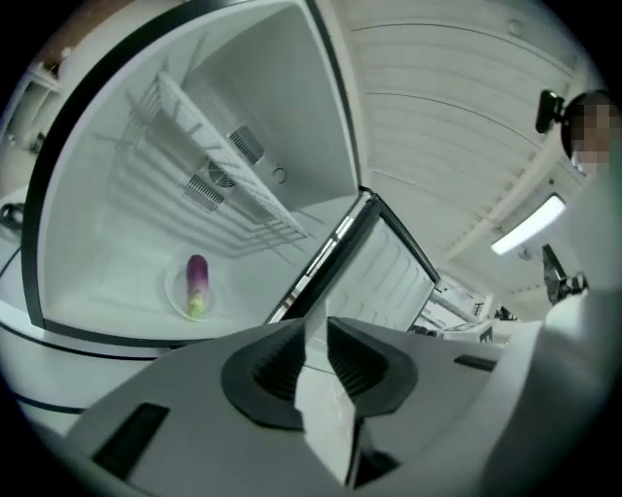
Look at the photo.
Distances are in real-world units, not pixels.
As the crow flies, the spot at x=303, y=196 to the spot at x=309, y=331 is 30.9 centimeters.
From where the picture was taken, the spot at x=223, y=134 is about 21.1 centimeters away.
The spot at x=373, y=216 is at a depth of 29.4 centimeters.
